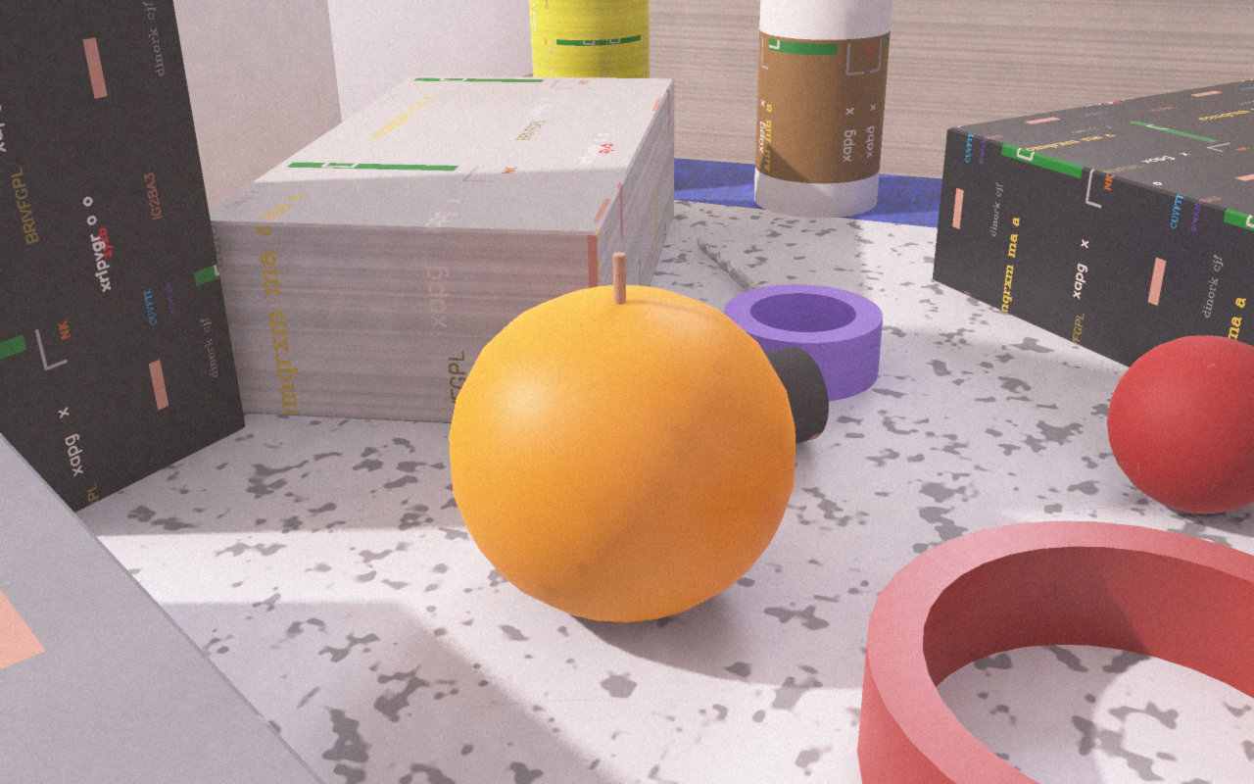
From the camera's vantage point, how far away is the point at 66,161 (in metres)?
0.28

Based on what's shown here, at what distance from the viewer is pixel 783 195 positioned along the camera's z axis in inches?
20.31

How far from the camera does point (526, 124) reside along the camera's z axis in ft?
1.39

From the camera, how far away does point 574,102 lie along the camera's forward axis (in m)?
0.46

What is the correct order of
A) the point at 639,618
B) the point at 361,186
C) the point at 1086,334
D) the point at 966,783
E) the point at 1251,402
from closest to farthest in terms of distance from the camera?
the point at 966,783 → the point at 639,618 → the point at 1251,402 → the point at 361,186 → the point at 1086,334

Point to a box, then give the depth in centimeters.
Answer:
(437,235), 32.0 centimeters

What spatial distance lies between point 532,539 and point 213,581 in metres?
0.09

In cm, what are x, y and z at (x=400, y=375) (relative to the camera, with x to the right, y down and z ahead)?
(-6.4, -0.5, 33.9)

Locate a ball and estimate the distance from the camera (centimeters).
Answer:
(1188, 424), 27.3 centimeters

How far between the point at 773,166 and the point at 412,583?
0.30m

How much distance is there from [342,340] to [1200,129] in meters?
0.29

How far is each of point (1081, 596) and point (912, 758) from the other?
0.07 metres

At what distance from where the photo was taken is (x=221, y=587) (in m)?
0.27

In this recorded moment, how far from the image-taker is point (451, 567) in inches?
10.97

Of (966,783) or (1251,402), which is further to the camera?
(1251,402)

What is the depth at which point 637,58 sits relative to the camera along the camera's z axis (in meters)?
0.53

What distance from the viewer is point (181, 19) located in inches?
71.22

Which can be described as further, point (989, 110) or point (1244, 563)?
point (989, 110)

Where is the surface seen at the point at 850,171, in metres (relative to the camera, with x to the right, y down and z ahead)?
(0.094, -0.093, 0.507)
